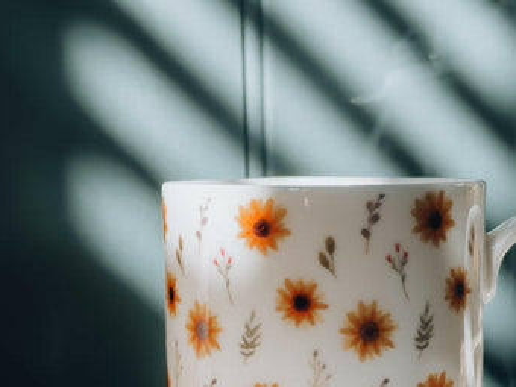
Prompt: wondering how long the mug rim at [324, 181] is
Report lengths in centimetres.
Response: It's 9 centimetres long.

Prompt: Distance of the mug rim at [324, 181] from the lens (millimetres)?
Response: Close to 484 millimetres.

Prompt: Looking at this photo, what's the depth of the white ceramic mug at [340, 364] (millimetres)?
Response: Looks like 414 millimetres.

